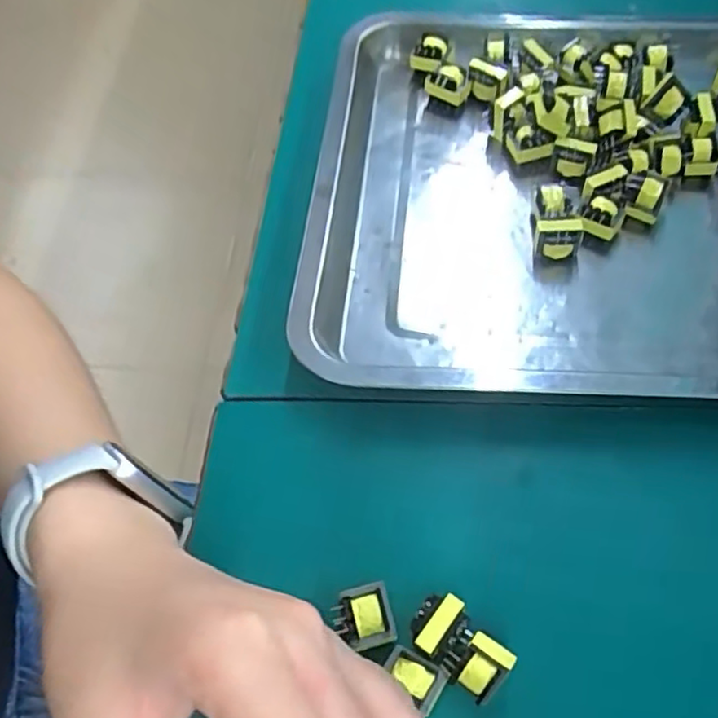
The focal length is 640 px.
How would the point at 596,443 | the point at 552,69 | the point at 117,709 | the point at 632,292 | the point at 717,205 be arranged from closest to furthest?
the point at 117,709 < the point at 596,443 < the point at 632,292 < the point at 717,205 < the point at 552,69

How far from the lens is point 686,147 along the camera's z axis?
0.370 metres

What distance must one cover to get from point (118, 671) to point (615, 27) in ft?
1.478

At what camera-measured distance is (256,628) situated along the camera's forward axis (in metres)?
0.170

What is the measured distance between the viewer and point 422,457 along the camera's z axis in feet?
1.040

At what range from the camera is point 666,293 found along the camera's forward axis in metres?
0.336

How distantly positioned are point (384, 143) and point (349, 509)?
23.2cm

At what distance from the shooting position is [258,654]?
0.164 metres

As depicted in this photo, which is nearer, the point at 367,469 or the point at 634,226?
the point at 367,469

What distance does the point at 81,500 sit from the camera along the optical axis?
0.807 feet

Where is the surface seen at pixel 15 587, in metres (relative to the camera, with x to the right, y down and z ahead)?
(-0.199, 0.137, 0.400)

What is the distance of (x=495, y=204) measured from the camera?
0.400m

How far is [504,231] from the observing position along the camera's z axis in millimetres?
382

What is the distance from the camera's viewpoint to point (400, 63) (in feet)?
1.532

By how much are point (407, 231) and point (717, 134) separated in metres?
0.195

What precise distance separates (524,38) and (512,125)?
0.071 metres

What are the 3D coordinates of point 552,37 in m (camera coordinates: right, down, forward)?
(0.130, -0.204, 0.442)

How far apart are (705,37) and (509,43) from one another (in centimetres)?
12.3

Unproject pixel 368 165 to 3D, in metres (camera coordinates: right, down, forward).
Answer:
(0.010, -0.114, 0.422)

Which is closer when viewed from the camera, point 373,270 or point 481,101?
point 373,270

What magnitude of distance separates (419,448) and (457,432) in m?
0.021

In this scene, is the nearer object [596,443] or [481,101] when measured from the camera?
[596,443]

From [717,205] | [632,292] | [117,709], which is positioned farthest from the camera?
[717,205]
